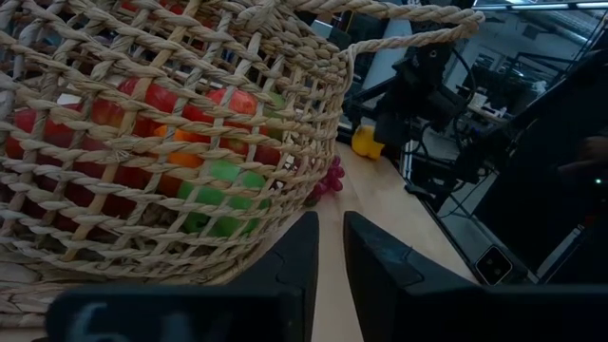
Query: The basket @ <171, 142> to the spot at pixel <466, 266>, how far?
[1] 423 millimetres
[2] 623 millimetres
Result: [1]
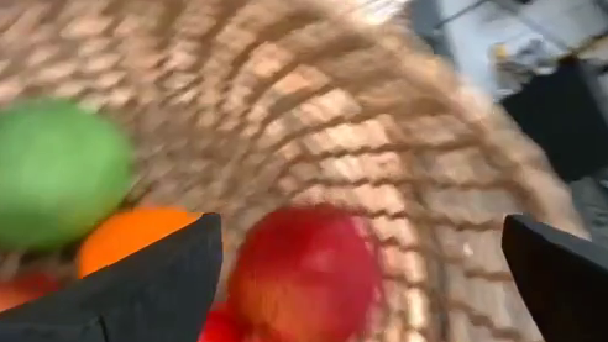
Query: The basket @ <309, 96> to the green apple @ <40, 171>, how far?
[1] 732 millimetres
[2] 338 millimetres
[3] 156 millimetres
Result: [3]
